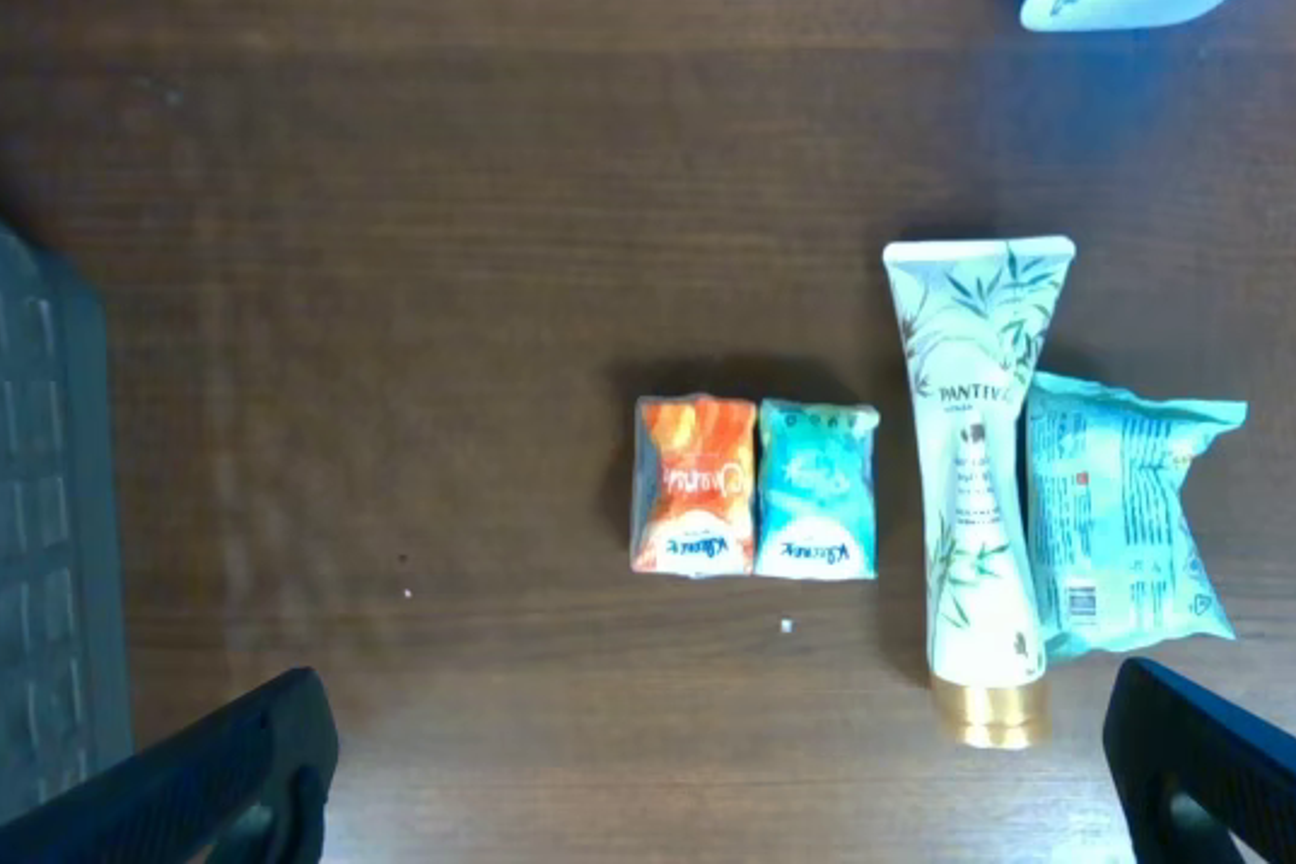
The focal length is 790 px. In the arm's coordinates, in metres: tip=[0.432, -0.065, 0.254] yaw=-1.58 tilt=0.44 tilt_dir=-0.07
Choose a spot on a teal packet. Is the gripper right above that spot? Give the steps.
Teal packet: at (816, 438)
Going straight down, the gripper lands at: (709, 501)
Offset right in the picture ~ 0.045 m
Offset up in the picture ~ 0.026 m
Picture right, in the arm's axes = (cos(yaw), sin(yaw)) = (cos(-1.58), sin(-1.58)) = (-0.009, -1.000)
Picture up, in the arm's axes = (-sin(yaw), cos(yaw)) = (1.000, -0.009)
Move = offset right * picture right + offset up * picture up = 0.045 * (-0.009, -1.000) + 0.026 * (1.000, -0.009) = (0.026, -0.045) m
New position = tip + move = (0.432, -0.065) + (0.026, -0.045) = (0.458, -0.110) m
Distance to move = sqrt(0.026**2 + (-0.045)**2) = 0.052 m
Lined up (within 0.02 m)? 0.052 >= 0.02, so no
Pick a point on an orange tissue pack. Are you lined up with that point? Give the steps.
Orange tissue pack: at (693, 462)
Going straight down, the gripper lands at: (709, 501)
Offset right in the picture ~ -0.006 m
Offset up in the picture ~ 0.016 m
Picture right, in the arm's axes = (cos(yaw), sin(yaw)) = (cos(-1.58), sin(-1.58)) = (-0.009, -1.000)
Picture up, in the arm's axes = (-sin(yaw), cos(yaw)) = (1.000, -0.009)
Move = offset right * picture right + offset up * picture up = -0.006 * (-0.009, -1.000) + 0.016 * (1.000, -0.009) = (0.016, 0.006) m
New position = tip + move = (0.432, -0.065) + (0.016, 0.006) = (0.448, -0.059) m
Distance to move = sqrt(0.016**2 + 0.006**2) = 0.017 m
Lined up (within 0.02 m)? 0.017 < 0.02, so yes
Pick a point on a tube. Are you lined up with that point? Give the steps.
Tube: at (973, 288)
Going straight down, the gripper lands at: (709, 501)
Offset right in the picture ~ 0.107 m
Offset up in the picture ~ 0.089 m
Picture right, in the arm's axes = (cos(yaw), sin(yaw)) = (cos(-1.58), sin(-1.58)) = (-0.009, -1.000)
Picture up, in the arm's axes = (-sin(yaw), cos(yaw)) = (1.000, -0.009)
Move = offset right * picture right + offset up * picture up = 0.107 * (-0.009, -1.000) + 0.089 * (1.000, -0.009) = (0.088, -0.108) m
New position = tip + move = (0.432, -0.065) + (0.088, -0.108) = (0.520, -0.173) m
Distance to move = sqrt(0.088**2 + (-0.108)**2) = 0.139 m
Lined up (within 0.02 m)? 0.139 >= 0.02, so no
